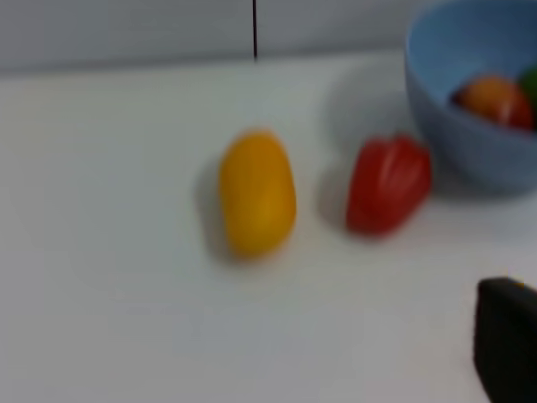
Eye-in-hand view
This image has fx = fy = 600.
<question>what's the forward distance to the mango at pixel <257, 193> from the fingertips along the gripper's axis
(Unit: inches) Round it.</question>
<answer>approximately 11 inches</answer>
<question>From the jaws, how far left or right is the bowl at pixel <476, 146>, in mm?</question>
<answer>right by 160 millimeters</answer>
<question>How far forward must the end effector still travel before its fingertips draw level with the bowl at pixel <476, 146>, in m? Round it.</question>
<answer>approximately 0.29 meters</answer>
